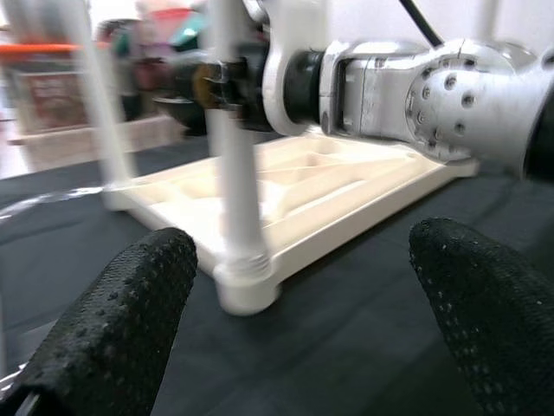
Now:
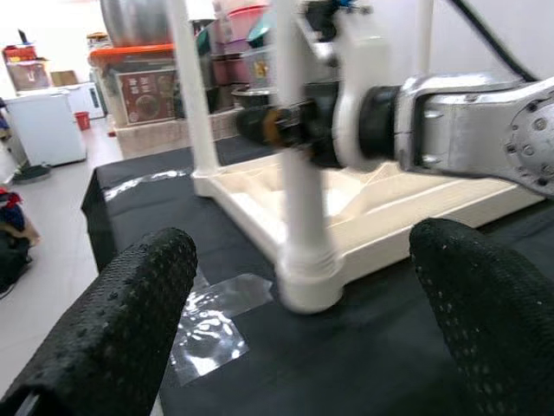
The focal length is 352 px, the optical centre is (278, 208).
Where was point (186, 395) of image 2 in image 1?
out of view
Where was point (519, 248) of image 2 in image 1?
hidden
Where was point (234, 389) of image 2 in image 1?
out of view
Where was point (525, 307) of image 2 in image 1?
on the gripper
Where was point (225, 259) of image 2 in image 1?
hidden
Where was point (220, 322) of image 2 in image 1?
hidden
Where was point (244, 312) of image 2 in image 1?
hidden
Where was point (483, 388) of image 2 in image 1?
on the gripper
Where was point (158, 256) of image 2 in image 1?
on the gripper
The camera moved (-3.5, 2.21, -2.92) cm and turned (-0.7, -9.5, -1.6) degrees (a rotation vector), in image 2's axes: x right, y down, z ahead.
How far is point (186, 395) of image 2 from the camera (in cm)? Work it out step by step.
Match in image 1: out of view, so can't triangulate
Depth by eye ≈ 24.1 cm
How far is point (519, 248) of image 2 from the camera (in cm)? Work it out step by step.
Match in image 1: hidden, so can't triangulate
Depth by eye ≈ 33.7 cm
